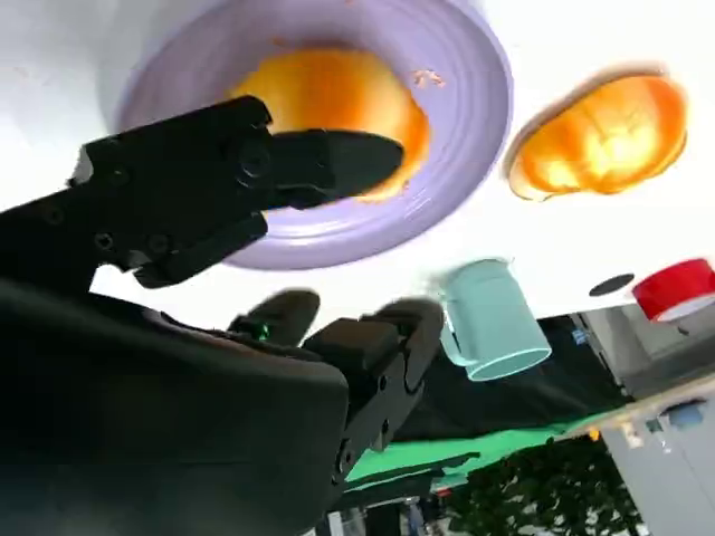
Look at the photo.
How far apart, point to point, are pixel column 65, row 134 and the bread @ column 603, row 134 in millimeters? 279
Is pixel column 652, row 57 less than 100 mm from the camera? No
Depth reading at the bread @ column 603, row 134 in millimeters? 246
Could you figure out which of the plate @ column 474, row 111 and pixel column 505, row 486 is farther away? pixel column 505, row 486
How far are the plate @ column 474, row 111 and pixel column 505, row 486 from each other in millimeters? 4078
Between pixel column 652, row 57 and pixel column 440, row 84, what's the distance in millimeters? 130
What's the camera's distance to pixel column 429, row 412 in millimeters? 804
